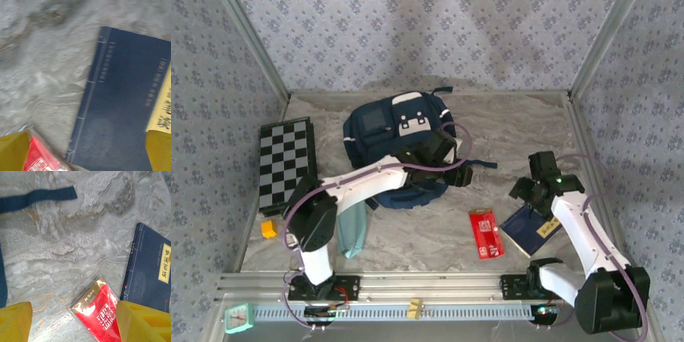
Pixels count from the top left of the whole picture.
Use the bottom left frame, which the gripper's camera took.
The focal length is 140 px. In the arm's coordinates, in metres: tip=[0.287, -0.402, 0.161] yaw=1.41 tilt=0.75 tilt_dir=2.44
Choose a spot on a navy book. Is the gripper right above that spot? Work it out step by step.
Navy book: at (148, 267)
Where the gripper would land: (35, 294)
Gap right in the image ≈ 0.242 m
Gap up in the image ≈ 0.048 m
Image right, in the arm's axes = (cos(yaw), sin(yaw)) = (cos(1.41), sin(1.41)) = (0.160, 0.987)
Image up, in the arm's axes = (-sin(yaw), cos(yaw)) = (-0.987, 0.160)
Move = gap right * image right + gap up * image up = 0.242 * (0.160, 0.987) + 0.048 * (-0.987, 0.160) = (-0.009, 0.247) m
Goal = tip + move = (0.287, -0.402) + (-0.009, 0.247) = (0.278, -0.155) m
Length of the move = sqrt((-0.009)^2 + 0.247^2) = 0.247 m
Lined up (within 0.02 m)? 0.247 >= 0.02, so no
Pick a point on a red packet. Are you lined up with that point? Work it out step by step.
Red packet: at (98, 311)
Where the gripper would land: (35, 294)
Gap right in the image ≈ 0.108 m
Gap up in the image ≈ -0.033 m
Image right, in the arm's axes = (cos(yaw), sin(yaw)) = (cos(1.41), sin(1.41)) = (0.160, 0.987)
Image up, in the arm's axes = (-sin(yaw), cos(yaw)) = (-0.987, 0.160)
Move = gap right * image right + gap up * image up = 0.108 * (0.160, 0.987) + (-0.033) * (-0.987, 0.160) = (0.050, 0.101) m
Goal = tip + move = (0.287, -0.402) + (0.050, 0.101) = (0.337, -0.301) m
Length of the move = sqrt(0.050^2 + 0.101^2) = 0.113 m
Lined up (within 0.02 m)? 0.113 >= 0.02, so no
